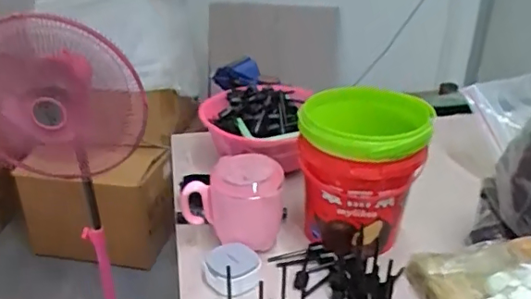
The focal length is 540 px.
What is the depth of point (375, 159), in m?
0.538
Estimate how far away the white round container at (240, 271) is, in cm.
56.5
